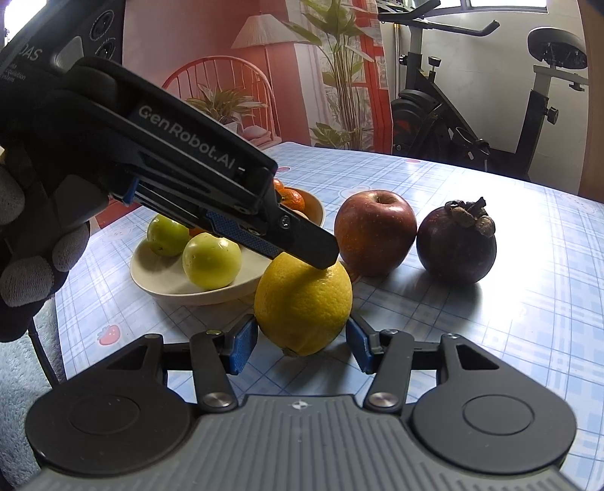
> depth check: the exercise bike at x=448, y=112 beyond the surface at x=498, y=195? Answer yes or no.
yes
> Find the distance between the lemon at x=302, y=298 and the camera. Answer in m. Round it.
approx. 0.12m
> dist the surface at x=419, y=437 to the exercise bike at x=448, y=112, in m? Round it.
approx. 1.20m
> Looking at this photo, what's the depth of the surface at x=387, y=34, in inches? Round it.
approx. 47in
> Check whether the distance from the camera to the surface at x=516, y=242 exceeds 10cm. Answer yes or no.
yes
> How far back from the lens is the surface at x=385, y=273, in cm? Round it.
approx. 21cm
